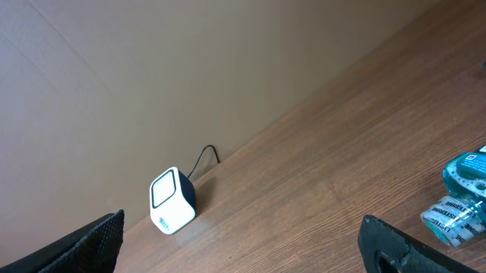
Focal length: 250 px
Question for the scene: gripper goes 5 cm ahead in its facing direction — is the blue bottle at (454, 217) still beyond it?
yes
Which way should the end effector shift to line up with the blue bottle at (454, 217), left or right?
right
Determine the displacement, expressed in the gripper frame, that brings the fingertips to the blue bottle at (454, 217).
16.1 cm to the right, 6.2 cm down, 7.2 cm forward
